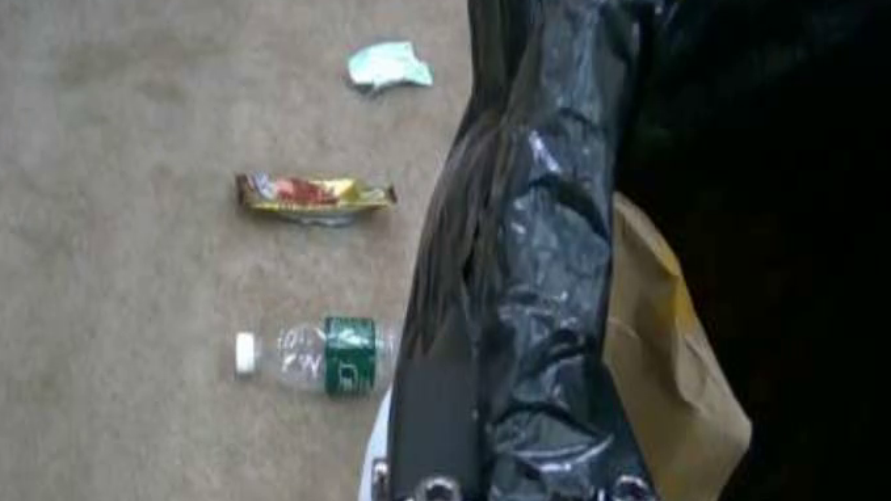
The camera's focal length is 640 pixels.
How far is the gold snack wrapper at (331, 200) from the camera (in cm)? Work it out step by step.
Real size ~ 19.1 cm
Opposite edges: (238, 195), (392, 204)
Apparent size = sqrt((392 - 238)**2 + (204 - 195)**2) = 154 px
Depth = focal length * real size / apparent size = 640 * 19.1 / 154 = 79.4 cm
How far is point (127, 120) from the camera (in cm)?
80.1
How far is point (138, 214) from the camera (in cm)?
73.7
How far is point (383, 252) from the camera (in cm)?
82.7
